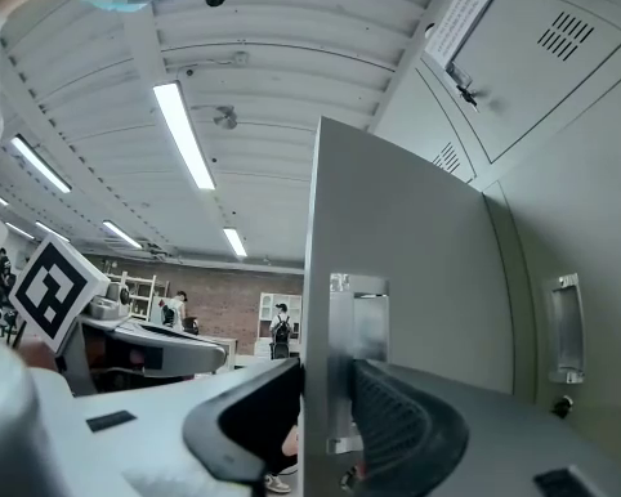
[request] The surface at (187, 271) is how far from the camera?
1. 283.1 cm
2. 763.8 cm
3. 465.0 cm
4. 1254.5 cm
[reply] 3
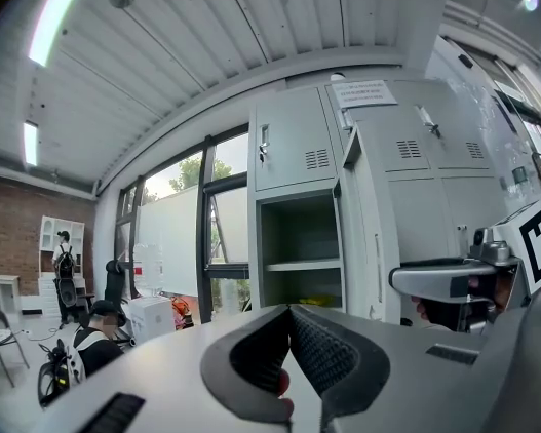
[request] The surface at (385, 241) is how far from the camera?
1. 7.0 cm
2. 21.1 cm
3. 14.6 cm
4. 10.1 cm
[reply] 3
